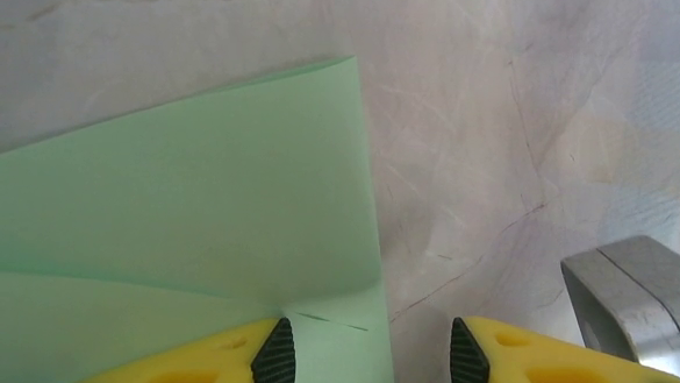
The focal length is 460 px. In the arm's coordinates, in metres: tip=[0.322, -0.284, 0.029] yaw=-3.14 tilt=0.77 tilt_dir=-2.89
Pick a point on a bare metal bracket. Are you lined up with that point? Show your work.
Bare metal bracket: at (651, 307)
Going straight down, the gripper lands at: (334, 317)
Gap right in the picture ≈ 0.036 m
Gap up in the picture ≈ 0.011 m
Picture right, in the arm's axes = (cos(yaw), sin(yaw)) = (cos(-3.14), sin(-3.14)) = (-1.000, -0.002)
Picture up, in the arm's axes = (-sin(yaw), cos(yaw)) = (0.002, -1.000)
Move = gap right · picture right + gap up · picture up = 0.036 · (-1.000, -0.002) + 0.011 · (0.002, -1.000) = (-0.036, -0.011) m
New position = tip + move = (0.322, -0.284) + (-0.036, -0.011) = (0.286, -0.295) m
Length of the move = √((-0.036)² + (-0.011)²) = 0.038 m
Lined up (within 0.02 m)? 0.038 ≥ 0.02, so no
